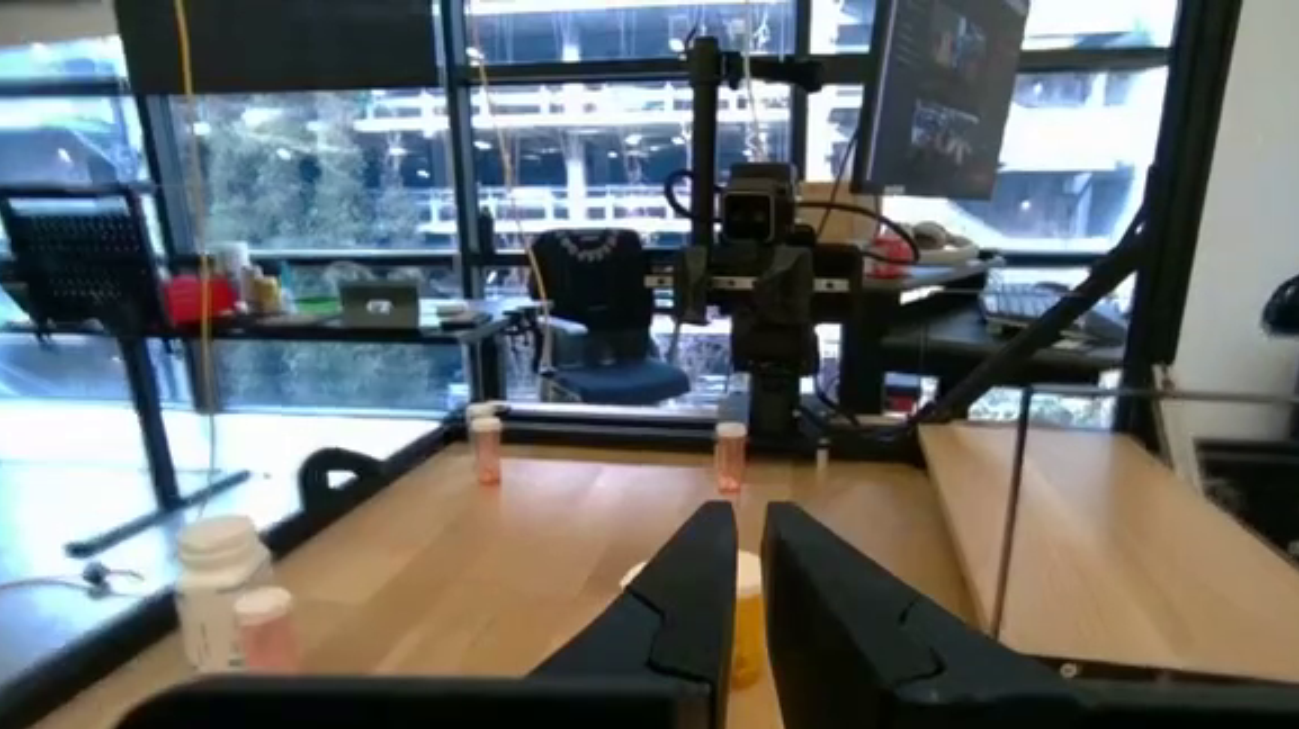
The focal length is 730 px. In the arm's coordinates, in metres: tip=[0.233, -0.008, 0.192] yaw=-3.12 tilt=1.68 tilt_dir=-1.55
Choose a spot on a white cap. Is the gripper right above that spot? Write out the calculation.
White cap: at (264, 604)
Spot straight below the gripper: below the picture
Gap right in the picture ≈ -0.228 m
Gap up in the picture ≈ 0.241 m
Picture right, in the arm's axes = (cos(yaw), sin(yaw)) = (cos(-3.12), sin(-3.12)) = (-1.000, -0.022)
Picture up, in the arm's axes = (-sin(yaw), cos(yaw)) = (0.022, -1.000)
Move = gap right × picture right + gap up × picture up = -0.228 × (-1.000, -0.022) + 0.241 × (0.022, -1.000) = (0.233, -0.236) m
Target = tip + move = (0.233, -0.008) + (0.233, -0.236) = (0.466, -0.244) m
Length of the move = √(0.233² + (-0.236)²) = 0.332 m
Lined up (within 0.02 m)? 0.332 ≥ 0.02, so no
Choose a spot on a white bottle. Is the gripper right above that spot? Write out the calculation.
White bottle: at (224, 554)
Spot straight below the gripper: below the picture
Gap right in the picture ≈ -0.266 m
Gap up in the picture ≈ 0.271 m
Picture right, in the arm's axes = (cos(yaw), sin(yaw)) = (cos(-3.12), sin(-3.12)) = (-1.000, -0.022)
Picture up, in the arm's axes = (-sin(yaw), cos(yaw)) = (0.022, -1.000)
Move = gap right × picture right + gap up × picture up = -0.266 × (-1.000, -0.022) + 0.271 × (0.022, -1.000) = (0.272, -0.265) m
Target = tip + move = (0.233, -0.008) + (0.272, -0.265) = (0.505, -0.273) m
Length of the move = √(0.272² + (-0.265)²) = 0.380 m
Lined up (within 0.02 m)? 0.380 ≥ 0.02, so no
